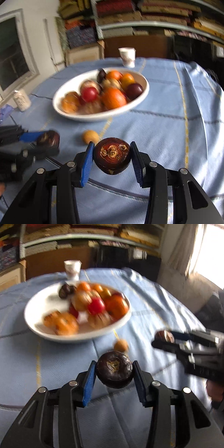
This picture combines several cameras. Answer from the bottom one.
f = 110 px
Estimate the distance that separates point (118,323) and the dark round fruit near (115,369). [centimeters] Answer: 10.5
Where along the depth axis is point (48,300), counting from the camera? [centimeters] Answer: 25.2
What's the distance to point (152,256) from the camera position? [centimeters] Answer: 111.4
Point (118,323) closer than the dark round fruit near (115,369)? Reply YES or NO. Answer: NO
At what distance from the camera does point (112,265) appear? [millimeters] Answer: 1077
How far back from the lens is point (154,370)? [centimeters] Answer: 17.6
